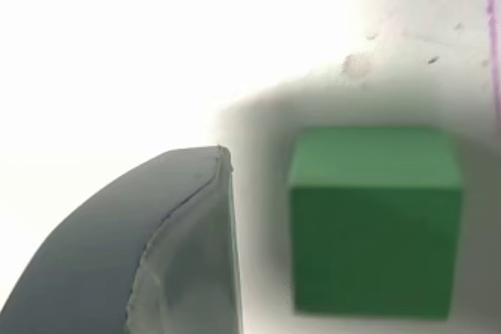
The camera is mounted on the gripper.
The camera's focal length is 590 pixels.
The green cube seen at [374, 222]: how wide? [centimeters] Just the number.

4

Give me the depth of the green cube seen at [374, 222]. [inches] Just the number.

6

